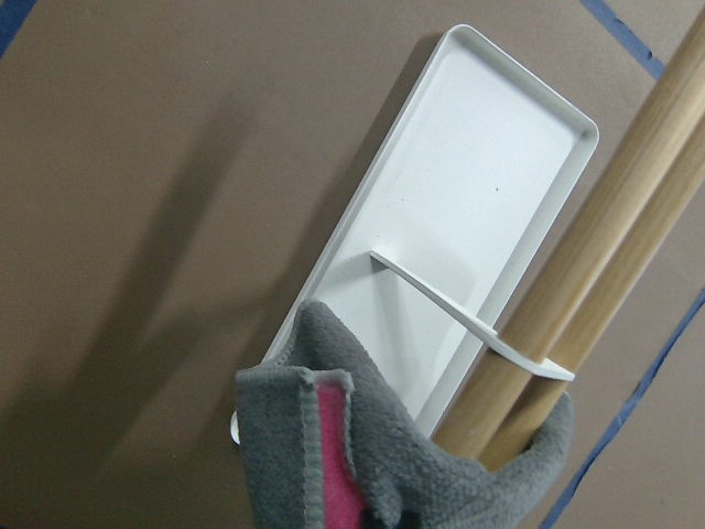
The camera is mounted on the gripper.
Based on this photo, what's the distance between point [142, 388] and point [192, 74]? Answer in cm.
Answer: approximately 15.3 centimetres
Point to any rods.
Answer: [595, 254]
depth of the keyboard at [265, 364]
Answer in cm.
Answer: not visible
